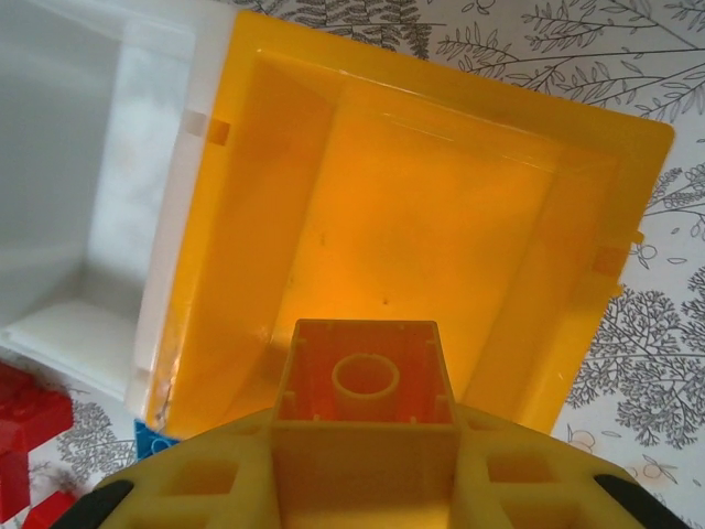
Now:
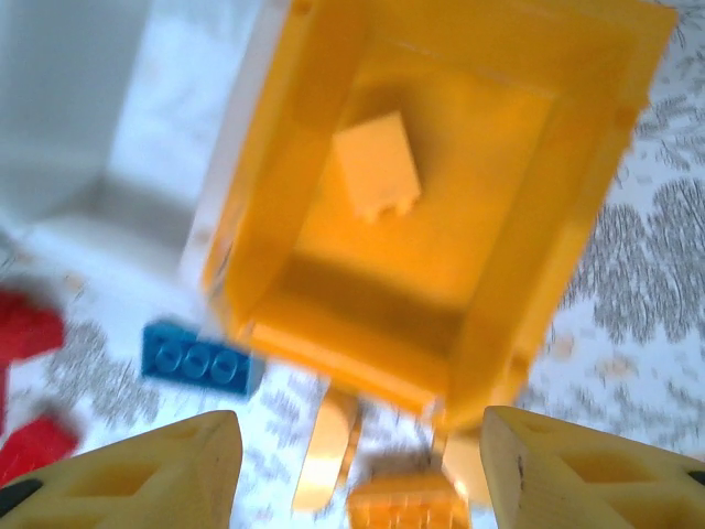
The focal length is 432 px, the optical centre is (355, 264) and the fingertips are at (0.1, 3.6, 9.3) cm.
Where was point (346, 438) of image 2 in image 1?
out of view
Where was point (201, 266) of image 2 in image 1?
[144, 404]
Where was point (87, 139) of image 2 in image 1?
[59, 234]
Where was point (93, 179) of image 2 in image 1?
[72, 268]
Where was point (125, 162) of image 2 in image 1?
[103, 248]
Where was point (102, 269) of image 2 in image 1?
[78, 370]
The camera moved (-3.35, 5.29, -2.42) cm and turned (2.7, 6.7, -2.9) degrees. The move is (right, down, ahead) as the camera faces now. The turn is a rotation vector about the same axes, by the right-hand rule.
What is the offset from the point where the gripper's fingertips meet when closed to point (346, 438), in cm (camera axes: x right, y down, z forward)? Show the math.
Match in image 1: out of view, so can't triangulate
Depth ≈ 21.2 cm
Right of the camera = (x - centre x) * depth / focal length = (346 - 355) * 21.2 / 432 = -0.4 cm
Down from the camera = (y - centre y) * depth / focal length = (438 - 264) * 21.2 / 432 = 8.5 cm
Offset = (right, down, depth) - fingertips = (-0.4, 8.5, 21.2) - (0.1, 3.6, 9.3) = (-0.5, 4.9, 11.9) cm
Between the fingers? no
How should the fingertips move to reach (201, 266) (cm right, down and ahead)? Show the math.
Match in image 1: (144, 404)
Lens distortion: small
With the camera's turn undone = (144, 404) rotated by (-2.7, -6.7, 2.9) degrees = (65, 424)
Shift in y = 424 - 266 = 158 px
Pixels from centre = 424 - 264 = 160 px
Depth = (focal length * move down - pixels from centre * move ahead) / shift = (432 * 5.29 - 160 * (-2.42)) / 158 = (2285.28 - (-387.2)) / 158 = 2672.48 / 158 = 16.9 cm
Right of the camera = (x - centre x) * depth / focal length = (201 - 355) * 16.9 / 432 = -6.0 cm
Down from the camera = (y - centre y) * depth / focal length = (266 - 264) * 16.9 / 432 = 0.1 cm
Offset = (right, down, depth) - fingertips = (-6.0, 0.1, 16.9) - (0.1, 3.6, 9.3) = (-6.1, -3.5, 7.6) cm
Between the fingers? no
